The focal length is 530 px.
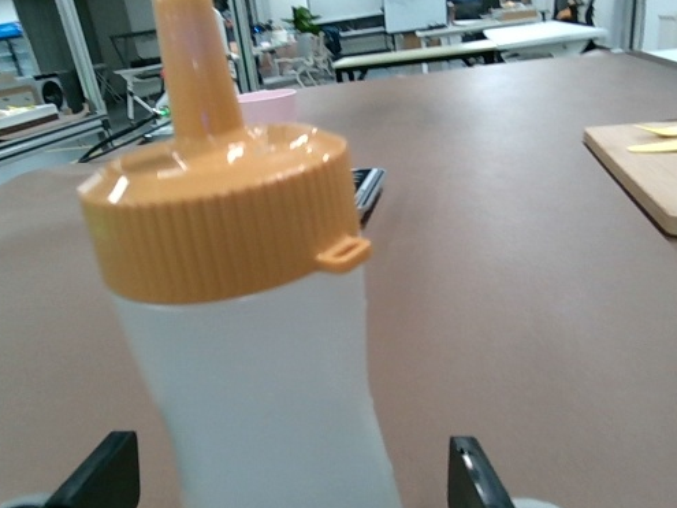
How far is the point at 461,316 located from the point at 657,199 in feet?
0.748

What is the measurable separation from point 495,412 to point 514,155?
1.572 ft

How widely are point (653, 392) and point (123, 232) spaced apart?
0.847ft

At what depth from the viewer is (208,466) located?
0.326ft

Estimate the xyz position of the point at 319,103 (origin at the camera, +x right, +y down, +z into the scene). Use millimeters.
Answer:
(-49, -384, 1347)

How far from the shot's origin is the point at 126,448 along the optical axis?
0.141 m

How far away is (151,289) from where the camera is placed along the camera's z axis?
84 millimetres

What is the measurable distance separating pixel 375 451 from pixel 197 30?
0.090 m

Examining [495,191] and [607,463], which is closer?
[607,463]

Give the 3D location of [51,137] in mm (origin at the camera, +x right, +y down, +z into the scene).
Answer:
(-947, -383, 1721)

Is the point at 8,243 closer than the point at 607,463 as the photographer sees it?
No

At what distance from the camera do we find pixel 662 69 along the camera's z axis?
113.4cm

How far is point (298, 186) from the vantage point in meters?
0.081

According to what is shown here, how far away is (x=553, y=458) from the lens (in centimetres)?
22.3

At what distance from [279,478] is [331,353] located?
0.027 metres

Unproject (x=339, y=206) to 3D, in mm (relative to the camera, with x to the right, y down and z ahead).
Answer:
(0, -8, 89)

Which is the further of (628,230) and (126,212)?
(628,230)

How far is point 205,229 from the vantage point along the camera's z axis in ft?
0.259

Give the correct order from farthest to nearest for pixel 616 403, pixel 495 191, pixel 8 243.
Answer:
pixel 8 243
pixel 495 191
pixel 616 403

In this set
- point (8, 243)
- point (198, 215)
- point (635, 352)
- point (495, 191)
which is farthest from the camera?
point (8, 243)

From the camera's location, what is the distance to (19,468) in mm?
257

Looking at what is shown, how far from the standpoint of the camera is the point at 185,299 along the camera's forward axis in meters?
0.083

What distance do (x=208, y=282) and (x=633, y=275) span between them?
349mm
